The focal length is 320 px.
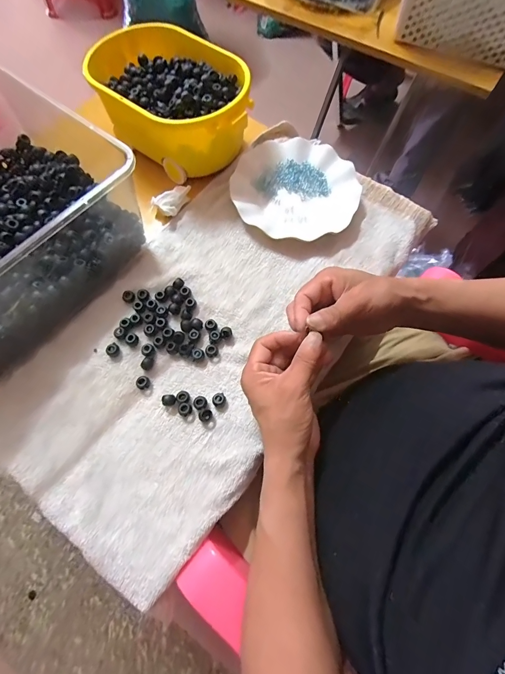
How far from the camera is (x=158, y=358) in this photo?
0.388 meters

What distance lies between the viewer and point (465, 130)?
0.822 m

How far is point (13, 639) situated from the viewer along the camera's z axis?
684 mm

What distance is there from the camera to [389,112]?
142.0cm

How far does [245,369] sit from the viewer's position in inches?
13.04

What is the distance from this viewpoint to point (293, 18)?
0.684 meters

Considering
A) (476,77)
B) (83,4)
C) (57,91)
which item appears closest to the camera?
(476,77)

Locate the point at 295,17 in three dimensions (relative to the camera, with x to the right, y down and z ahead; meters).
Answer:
(0.091, -0.681, 0.682)

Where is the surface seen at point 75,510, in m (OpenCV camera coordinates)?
(-0.182, 0.177, 0.328)

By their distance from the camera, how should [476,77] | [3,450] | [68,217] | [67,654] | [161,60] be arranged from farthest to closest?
[67,654]
[476,77]
[161,60]
[3,450]
[68,217]

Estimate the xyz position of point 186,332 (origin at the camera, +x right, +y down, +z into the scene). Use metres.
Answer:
(-0.082, -0.006, 0.399)

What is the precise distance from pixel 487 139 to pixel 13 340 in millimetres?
1115

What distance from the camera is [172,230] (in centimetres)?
45.9

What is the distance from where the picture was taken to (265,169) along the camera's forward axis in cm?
48.2

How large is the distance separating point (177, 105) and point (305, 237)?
0.242 meters

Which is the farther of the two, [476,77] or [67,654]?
[67,654]

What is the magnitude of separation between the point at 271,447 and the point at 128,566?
0.608ft

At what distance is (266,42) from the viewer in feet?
5.333

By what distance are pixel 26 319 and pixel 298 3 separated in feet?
2.743

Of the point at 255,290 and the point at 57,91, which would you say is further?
the point at 57,91

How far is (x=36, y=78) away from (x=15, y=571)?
7.423 feet

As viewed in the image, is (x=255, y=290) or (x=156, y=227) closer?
(x=255, y=290)

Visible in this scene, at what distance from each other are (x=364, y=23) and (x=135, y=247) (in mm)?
672
